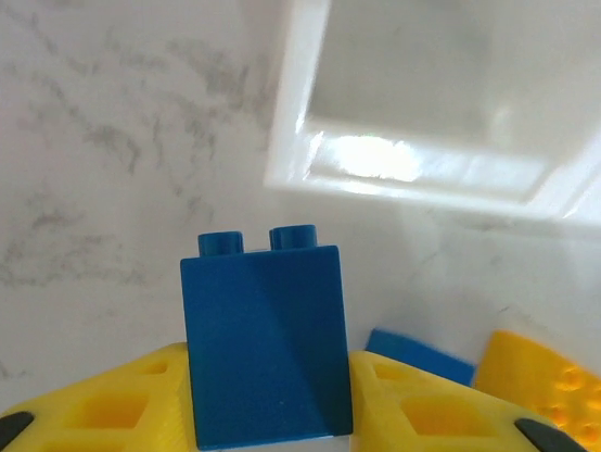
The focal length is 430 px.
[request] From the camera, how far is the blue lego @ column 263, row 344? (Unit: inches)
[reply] I'd say 3.4 inches.
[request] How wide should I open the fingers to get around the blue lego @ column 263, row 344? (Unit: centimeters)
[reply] I'd estimate 3.2 centimeters.
